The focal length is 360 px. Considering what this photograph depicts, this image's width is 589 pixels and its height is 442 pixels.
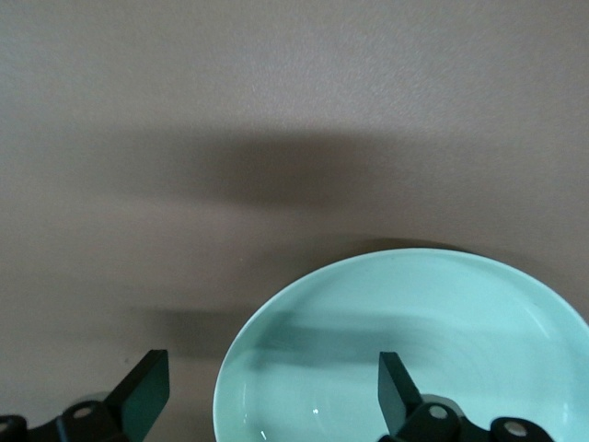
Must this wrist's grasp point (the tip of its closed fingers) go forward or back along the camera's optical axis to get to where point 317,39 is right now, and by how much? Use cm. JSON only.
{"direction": "back", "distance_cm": 2.0}

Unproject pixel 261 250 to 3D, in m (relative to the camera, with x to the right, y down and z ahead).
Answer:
(-0.017, 0.012, 0.170)

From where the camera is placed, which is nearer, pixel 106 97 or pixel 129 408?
pixel 129 408

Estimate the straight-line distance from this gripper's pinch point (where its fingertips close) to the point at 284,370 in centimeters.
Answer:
2.0

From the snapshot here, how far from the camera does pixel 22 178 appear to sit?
0.168 m

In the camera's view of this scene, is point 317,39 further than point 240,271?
No

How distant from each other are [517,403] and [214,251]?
0.168 m

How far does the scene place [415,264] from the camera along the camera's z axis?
0.160 m

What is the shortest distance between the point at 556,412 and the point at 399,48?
0.188 m

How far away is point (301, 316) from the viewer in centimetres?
17.1

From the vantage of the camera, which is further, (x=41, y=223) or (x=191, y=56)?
(x=41, y=223)

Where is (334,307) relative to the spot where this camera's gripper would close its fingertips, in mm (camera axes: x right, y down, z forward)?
(28, -24, 4)

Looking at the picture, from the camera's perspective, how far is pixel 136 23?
5.79 inches

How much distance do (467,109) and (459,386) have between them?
0.132m

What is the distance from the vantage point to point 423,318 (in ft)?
0.551

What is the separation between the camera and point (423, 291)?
0.537 ft

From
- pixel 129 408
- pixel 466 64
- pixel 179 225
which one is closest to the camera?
pixel 129 408

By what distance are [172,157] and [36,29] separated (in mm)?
76

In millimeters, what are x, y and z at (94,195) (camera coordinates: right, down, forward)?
(-96, -14, 168)

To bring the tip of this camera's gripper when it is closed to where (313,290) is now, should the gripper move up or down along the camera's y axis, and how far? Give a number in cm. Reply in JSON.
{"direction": "up", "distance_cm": 3.2}

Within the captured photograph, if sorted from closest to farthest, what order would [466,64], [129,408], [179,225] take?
[129,408], [466,64], [179,225]

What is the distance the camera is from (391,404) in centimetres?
12.8

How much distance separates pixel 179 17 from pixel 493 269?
0.554 ft

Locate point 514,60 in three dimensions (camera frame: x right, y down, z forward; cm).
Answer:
(8.7, -6.6, 14.1)

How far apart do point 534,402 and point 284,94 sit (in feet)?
0.625

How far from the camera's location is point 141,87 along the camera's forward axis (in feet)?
0.504

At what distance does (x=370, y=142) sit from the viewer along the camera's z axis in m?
0.153
